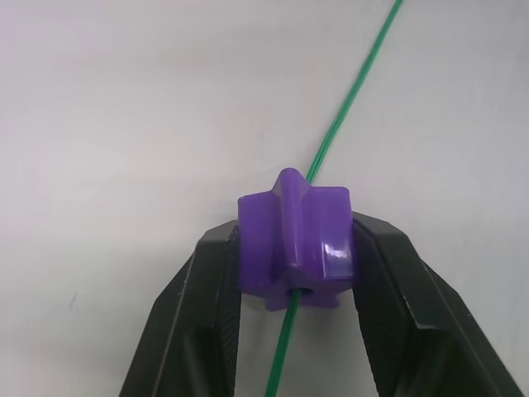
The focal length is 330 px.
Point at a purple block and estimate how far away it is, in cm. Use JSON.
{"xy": [294, 225], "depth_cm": 8.0}
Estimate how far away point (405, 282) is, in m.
0.063
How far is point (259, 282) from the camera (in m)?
0.085
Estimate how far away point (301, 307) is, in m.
0.100
